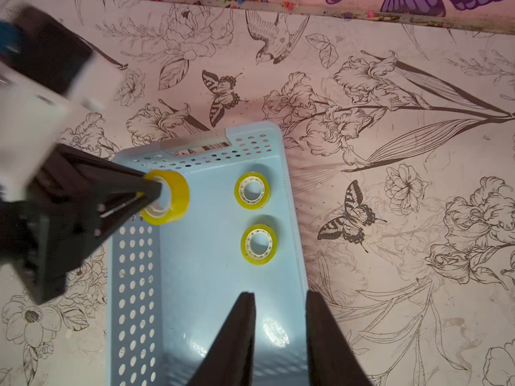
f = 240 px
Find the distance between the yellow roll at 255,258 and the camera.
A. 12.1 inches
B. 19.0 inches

A

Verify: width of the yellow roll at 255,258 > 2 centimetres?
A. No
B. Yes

B

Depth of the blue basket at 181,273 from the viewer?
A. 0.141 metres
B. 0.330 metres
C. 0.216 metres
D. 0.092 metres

B

